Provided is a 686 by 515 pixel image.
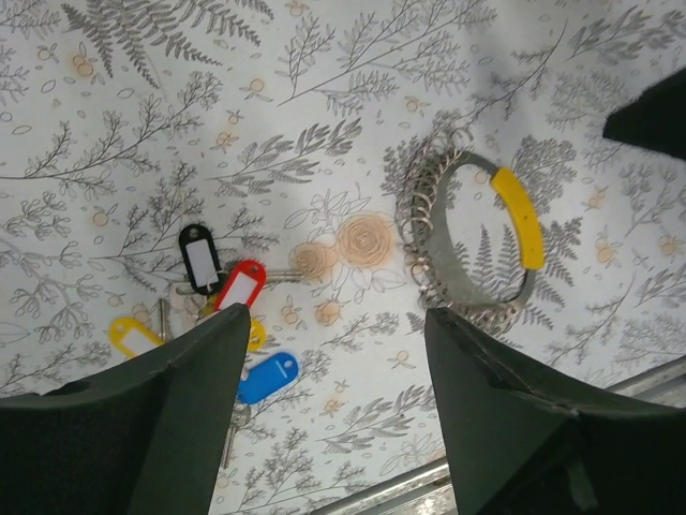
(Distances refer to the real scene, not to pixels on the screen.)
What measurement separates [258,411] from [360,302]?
0.352 feet

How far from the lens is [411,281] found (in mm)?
306

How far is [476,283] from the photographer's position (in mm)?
314

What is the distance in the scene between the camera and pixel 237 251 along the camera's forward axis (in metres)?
0.28

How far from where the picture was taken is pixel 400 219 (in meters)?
0.30

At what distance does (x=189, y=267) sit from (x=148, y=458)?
215 mm

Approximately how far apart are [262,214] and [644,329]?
32.1cm

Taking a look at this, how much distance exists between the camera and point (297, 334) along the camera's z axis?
0.974 feet

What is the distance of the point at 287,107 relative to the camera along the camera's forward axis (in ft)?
0.92

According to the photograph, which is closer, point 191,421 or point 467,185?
point 191,421

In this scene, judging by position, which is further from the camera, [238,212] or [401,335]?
[401,335]

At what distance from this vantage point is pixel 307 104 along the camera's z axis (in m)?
0.28

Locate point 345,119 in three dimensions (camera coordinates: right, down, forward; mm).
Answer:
(0, -99, 287)

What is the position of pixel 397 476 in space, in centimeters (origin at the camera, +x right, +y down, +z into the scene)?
(4.0, 16.5, 32.0)

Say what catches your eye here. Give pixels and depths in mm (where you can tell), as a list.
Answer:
- keyring [435,252]
- yellow grip [518,214]: 309 mm

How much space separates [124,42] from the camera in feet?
0.86

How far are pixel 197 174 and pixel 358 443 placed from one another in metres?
0.23
